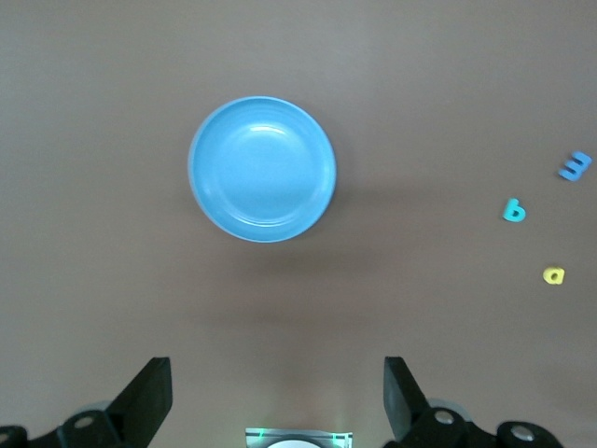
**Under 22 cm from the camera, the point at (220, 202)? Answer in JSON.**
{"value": false}

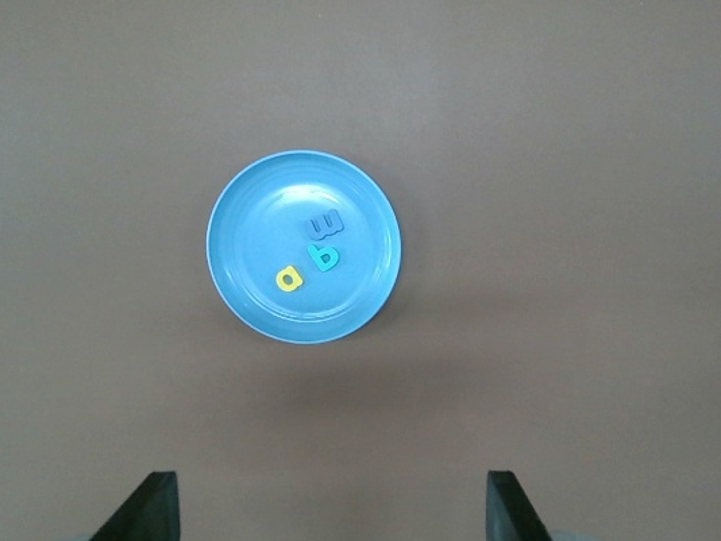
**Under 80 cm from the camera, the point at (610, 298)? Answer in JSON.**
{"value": true}

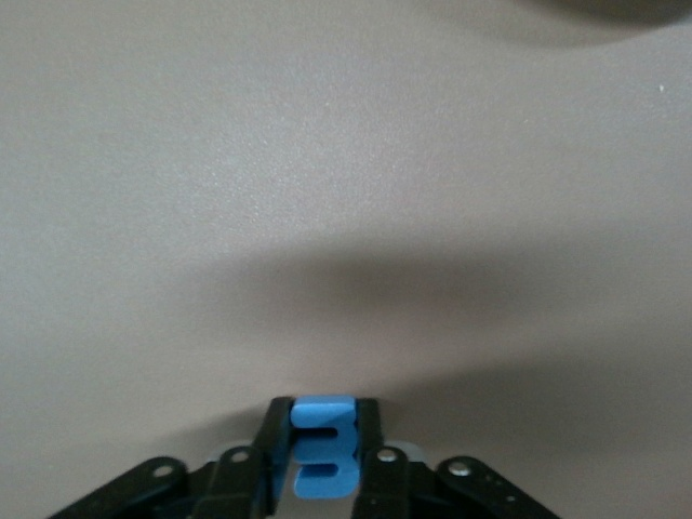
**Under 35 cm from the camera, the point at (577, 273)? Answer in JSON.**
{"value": true}

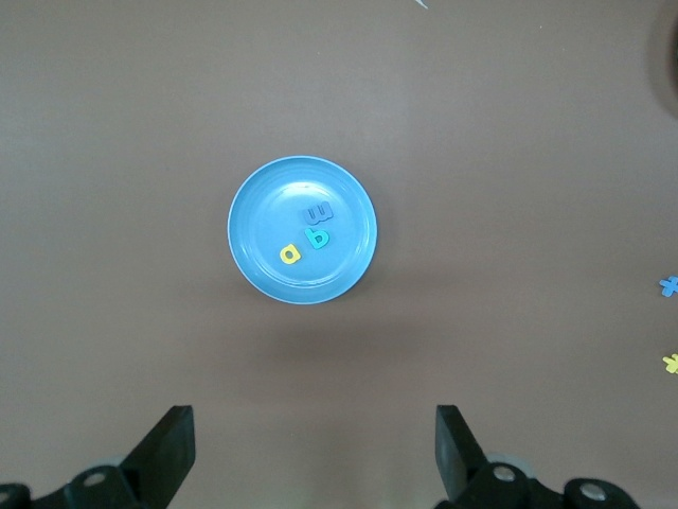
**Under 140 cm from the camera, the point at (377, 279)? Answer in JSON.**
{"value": true}

